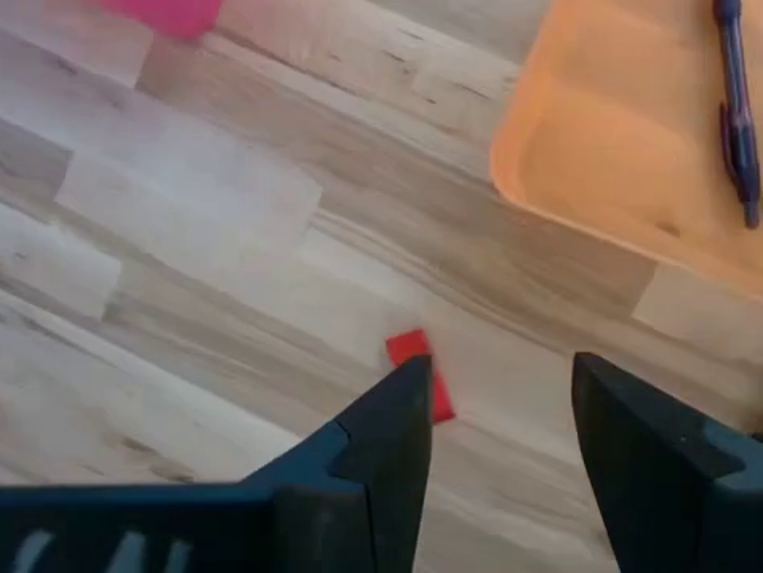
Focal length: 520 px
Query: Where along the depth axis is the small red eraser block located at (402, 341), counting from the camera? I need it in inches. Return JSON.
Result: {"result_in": 10.4}
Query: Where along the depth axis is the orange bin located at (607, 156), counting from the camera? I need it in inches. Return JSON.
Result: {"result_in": 10.1}
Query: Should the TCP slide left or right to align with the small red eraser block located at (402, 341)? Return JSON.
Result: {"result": "left"}
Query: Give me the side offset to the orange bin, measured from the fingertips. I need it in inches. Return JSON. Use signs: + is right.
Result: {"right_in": 2.4}
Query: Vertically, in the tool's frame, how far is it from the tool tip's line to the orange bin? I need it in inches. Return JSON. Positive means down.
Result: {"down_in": -1.0}
